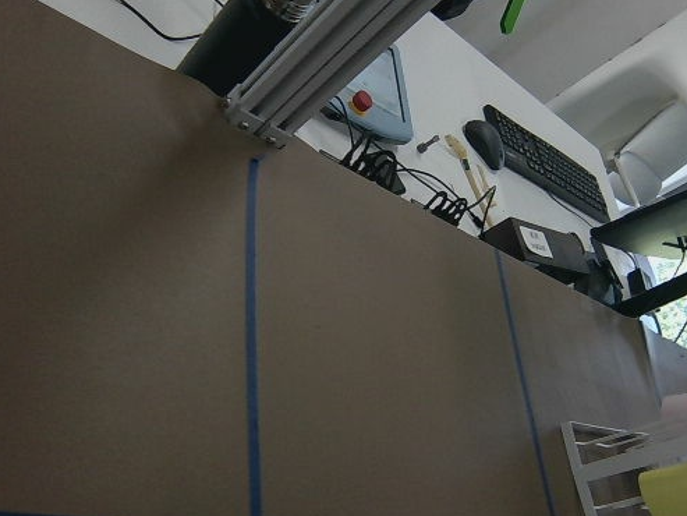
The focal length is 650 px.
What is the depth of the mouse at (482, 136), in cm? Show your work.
Physical size ≈ 9.8 cm
Endpoints: (470, 121), (503, 161)
Apparent size = √((503 - 470)² + (161 - 121)²) = 52 px
Distance from the camera = focal length × physical size / apparent size = 650 × 9.8 / 52 = 122.5 cm
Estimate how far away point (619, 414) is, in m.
0.945
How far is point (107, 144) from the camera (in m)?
0.513
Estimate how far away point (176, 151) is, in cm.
56.0
